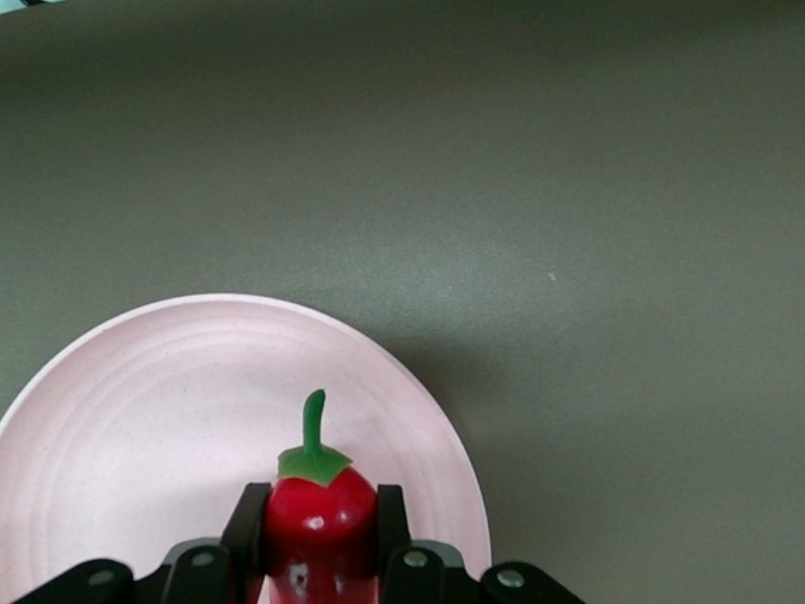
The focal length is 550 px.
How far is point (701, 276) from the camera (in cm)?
22.1
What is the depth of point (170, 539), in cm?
22.0
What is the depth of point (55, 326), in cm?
23.2
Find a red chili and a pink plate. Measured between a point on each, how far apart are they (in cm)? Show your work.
Red chili: at (321, 504), depth ≈ 13.6 cm
Pink plate: at (123, 454), depth ≈ 22.2 cm
Gap across the image ≈ 8.7 cm
Depth gap = 22.2 − 13.6 = 8.6 cm
Total distance = √(gap across the image² + depth gap²) = √(8.7² + 8.6²) = 12.2 cm
